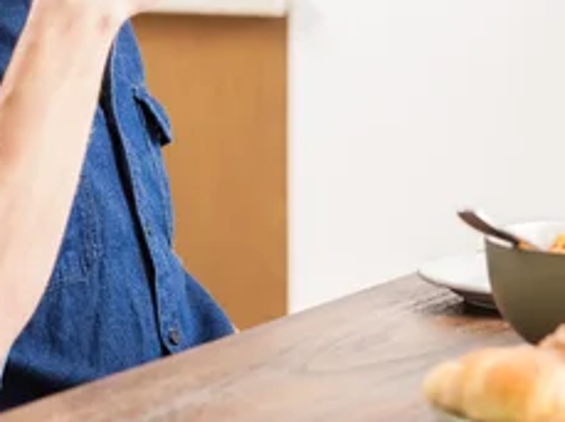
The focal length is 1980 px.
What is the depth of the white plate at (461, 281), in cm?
130.6
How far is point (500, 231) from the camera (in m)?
1.147
